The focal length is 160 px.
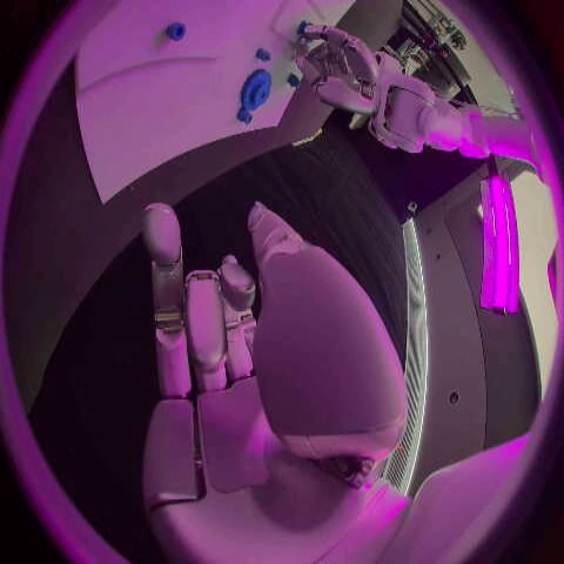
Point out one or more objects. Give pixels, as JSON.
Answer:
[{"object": "disc", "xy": [255, 88]}]

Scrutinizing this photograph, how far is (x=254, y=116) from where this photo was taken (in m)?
0.245

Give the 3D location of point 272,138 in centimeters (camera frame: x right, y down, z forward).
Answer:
(-1.6, -32.6, 37.7)

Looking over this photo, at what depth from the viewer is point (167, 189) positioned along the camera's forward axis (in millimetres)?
206

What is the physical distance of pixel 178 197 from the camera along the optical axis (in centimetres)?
24.6

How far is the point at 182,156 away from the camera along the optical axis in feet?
0.610

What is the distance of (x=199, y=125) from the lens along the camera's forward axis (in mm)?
164

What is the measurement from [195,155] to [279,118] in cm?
23.5

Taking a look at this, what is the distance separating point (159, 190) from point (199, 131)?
9.6cm

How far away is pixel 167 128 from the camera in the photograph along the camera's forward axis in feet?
0.417

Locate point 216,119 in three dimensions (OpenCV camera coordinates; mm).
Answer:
(-92, -198, 181)

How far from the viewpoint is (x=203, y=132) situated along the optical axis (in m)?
0.182

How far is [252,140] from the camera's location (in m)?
0.311
